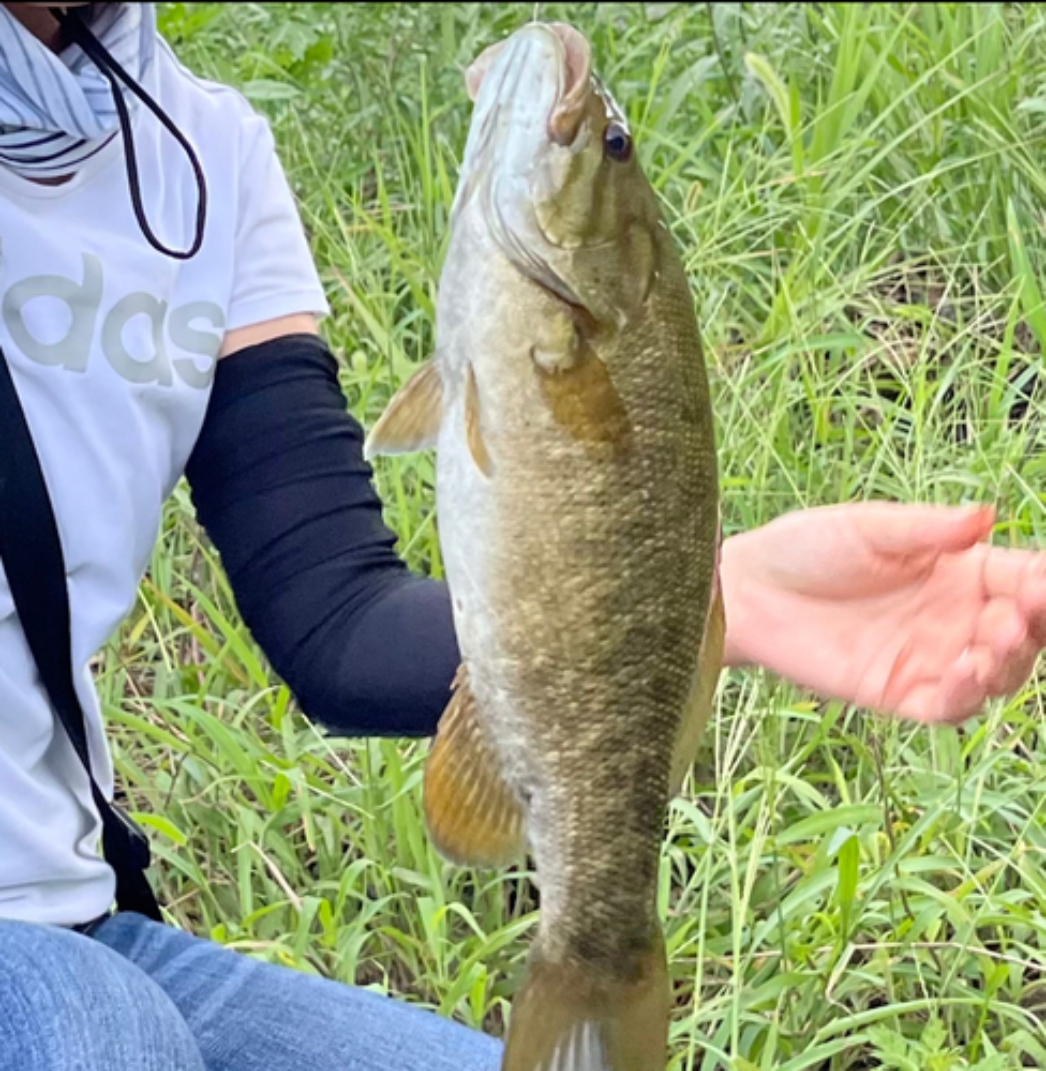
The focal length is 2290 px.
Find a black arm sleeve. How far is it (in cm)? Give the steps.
Position in the image: (316, 545)
Edges: (238, 352), (397, 733)
Size in the image = √((397 - 238)² + (733 - 352)²) = 413 px
Actual size ≈ 20.0 cm
Distance from the camera = focal length × actual size / size in the image = 2290 × 20.0 / 413 = 110.9 cm
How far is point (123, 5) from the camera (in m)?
1.043
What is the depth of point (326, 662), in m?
1.095
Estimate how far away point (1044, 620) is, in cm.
94.1
